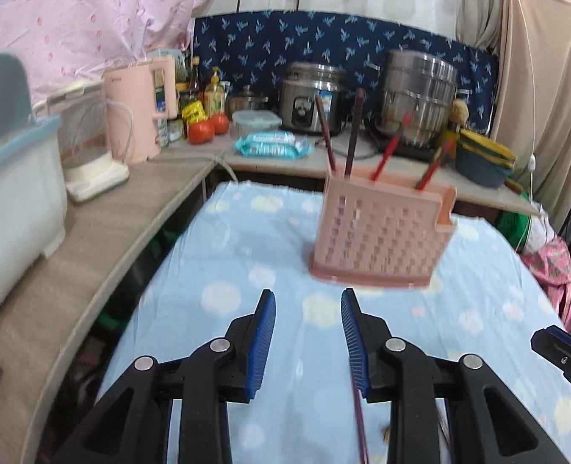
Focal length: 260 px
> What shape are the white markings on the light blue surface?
Round dots
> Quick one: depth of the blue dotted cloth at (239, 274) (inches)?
Approximately 13.2 in
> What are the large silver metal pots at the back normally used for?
Cooking
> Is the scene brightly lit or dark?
Bright
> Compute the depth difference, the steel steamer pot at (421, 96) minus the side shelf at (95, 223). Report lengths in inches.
Approximately 12.3 in
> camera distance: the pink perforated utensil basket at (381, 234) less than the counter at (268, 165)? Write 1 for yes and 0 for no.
1
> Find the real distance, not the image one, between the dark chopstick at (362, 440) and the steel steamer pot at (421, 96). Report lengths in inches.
Approximately 33.5 in
